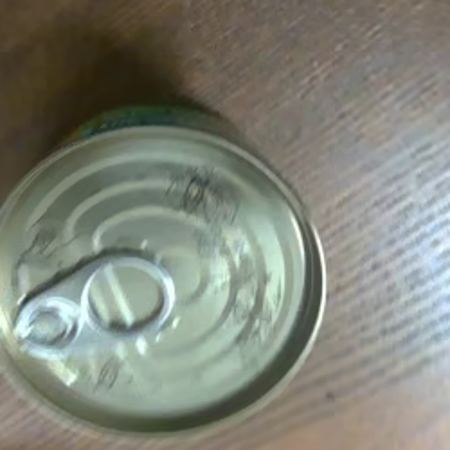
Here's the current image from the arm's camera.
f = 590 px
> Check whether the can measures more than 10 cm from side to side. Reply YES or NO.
NO
